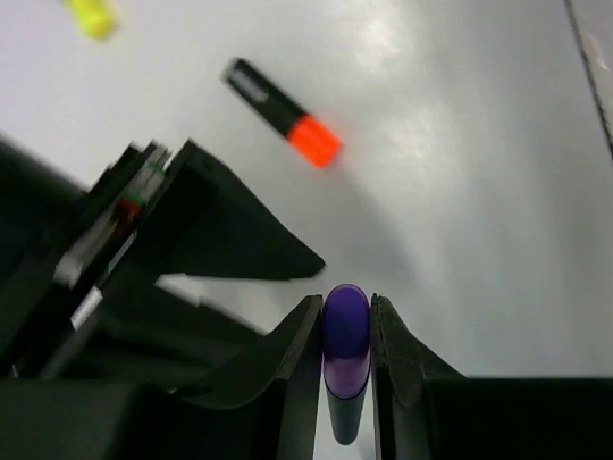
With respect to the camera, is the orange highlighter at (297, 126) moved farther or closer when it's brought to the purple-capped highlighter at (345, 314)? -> closer
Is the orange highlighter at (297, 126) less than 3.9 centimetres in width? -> yes
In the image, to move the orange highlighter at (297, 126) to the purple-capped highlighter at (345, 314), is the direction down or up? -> down
